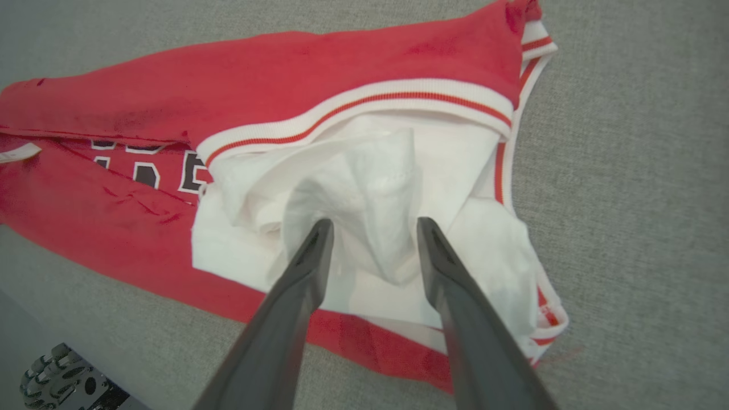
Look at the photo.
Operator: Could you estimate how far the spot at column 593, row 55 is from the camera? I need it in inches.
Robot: 5.3 in.
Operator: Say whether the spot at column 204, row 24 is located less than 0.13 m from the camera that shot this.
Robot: Nope.
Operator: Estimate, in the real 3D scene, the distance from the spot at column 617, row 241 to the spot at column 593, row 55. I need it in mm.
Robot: 92 mm.
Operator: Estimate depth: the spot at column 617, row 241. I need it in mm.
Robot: 114 mm.
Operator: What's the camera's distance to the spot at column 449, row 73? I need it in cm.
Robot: 13.1 cm.
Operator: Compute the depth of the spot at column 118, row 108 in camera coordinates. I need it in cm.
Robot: 19.5 cm.
